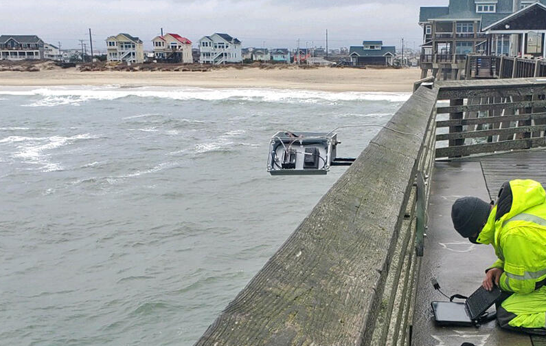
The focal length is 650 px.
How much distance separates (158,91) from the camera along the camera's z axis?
68012 mm

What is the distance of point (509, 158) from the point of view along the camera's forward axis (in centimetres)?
928

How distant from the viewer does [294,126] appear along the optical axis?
38.0m

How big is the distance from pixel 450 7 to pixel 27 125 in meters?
43.7

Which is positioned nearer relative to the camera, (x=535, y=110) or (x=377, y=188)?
(x=377, y=188)

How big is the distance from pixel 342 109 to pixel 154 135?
1609 cm

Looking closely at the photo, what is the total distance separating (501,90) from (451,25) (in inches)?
2280

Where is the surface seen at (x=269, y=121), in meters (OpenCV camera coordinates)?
(-0.20, -3.25, 41.17)

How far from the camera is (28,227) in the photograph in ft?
57.8

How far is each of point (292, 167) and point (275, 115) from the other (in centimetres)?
2639

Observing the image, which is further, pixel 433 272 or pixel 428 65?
pixel 428 65

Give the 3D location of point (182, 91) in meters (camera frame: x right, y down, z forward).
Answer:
(-9.17, -8.24, 66.75)

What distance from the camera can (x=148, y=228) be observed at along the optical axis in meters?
16.7

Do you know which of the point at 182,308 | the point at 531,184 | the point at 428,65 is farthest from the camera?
the point at 428,65

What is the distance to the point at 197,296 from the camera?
12.0 m

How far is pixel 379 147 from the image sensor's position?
380cm

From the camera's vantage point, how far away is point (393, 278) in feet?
8.16

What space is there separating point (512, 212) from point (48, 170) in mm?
24261

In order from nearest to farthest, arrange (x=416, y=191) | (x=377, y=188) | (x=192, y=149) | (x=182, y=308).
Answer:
1. (x=377, y=188)
2. (x=416, y=191)
3. (x=182, y=308)
4. (x=192, y=149)

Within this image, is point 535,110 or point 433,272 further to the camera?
point 535,110

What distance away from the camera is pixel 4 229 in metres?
17.5

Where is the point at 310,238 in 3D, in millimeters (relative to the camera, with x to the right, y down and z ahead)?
(116, 199, 1994)

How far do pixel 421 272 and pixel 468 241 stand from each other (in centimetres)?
90
